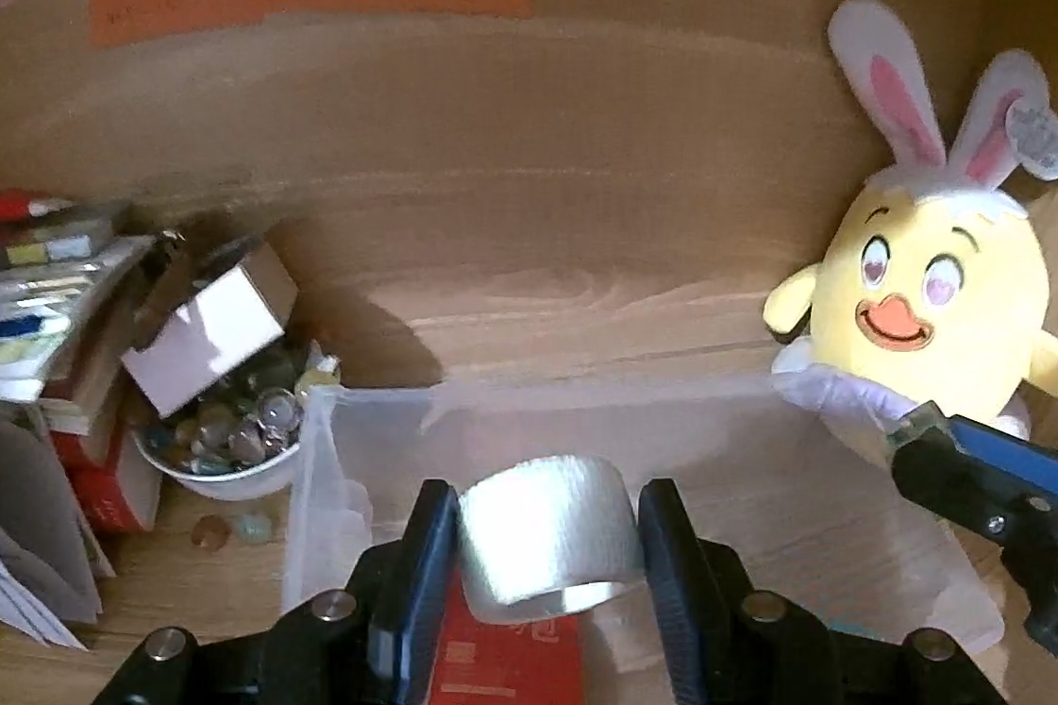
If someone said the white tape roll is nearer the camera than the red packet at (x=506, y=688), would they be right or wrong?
right
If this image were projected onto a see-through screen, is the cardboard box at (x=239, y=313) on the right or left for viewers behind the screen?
right
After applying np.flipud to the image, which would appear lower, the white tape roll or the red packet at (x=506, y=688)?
the white tape roll
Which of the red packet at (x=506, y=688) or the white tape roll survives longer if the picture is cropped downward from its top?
the red packet
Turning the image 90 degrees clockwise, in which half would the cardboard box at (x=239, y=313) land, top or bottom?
top
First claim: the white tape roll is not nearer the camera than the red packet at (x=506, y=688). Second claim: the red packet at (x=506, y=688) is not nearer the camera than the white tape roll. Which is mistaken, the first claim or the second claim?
the first claim
